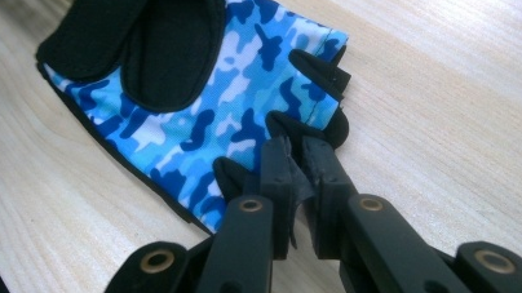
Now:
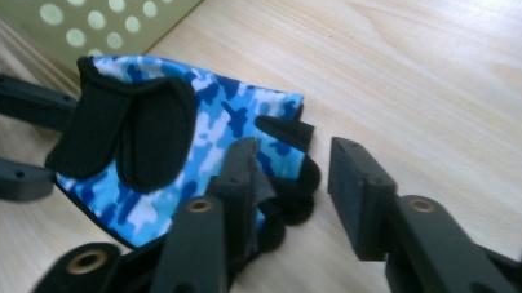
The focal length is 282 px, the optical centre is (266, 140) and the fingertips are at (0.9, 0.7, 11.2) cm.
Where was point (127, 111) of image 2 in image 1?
[141, 11]
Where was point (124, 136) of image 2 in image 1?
[133, 41]
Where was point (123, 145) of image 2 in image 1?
[131, 51]
